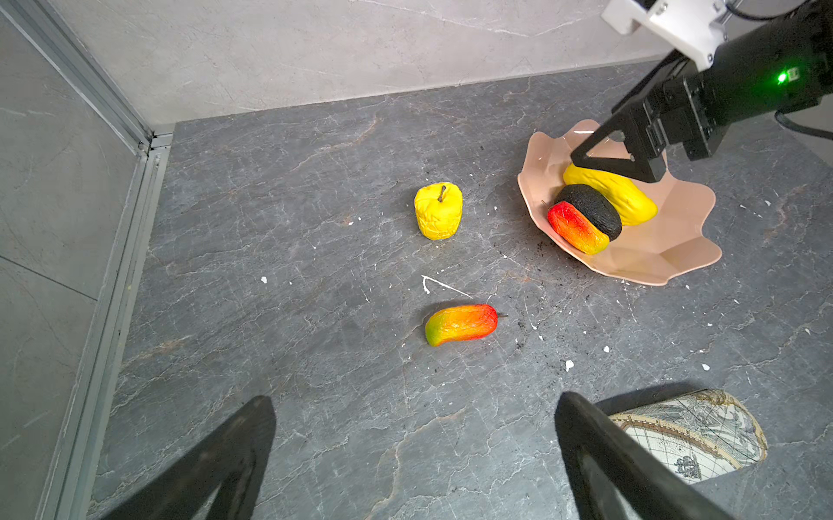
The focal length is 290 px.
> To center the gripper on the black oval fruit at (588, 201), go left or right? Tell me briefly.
Right!
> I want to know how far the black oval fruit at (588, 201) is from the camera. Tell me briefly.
Approximately 0.384 meters.
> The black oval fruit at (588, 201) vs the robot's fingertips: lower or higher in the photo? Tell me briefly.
The black oval fruit at (588, 201) is higher in the photo.
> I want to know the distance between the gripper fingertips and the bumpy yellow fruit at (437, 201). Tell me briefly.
I estimate 0.290 meters.
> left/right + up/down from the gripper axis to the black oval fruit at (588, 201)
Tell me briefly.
Shift 0.232 meters to the right and 0.030 meters down.
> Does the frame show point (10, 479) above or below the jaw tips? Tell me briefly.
In the frame, point (10, 479) is below the jaw tips.
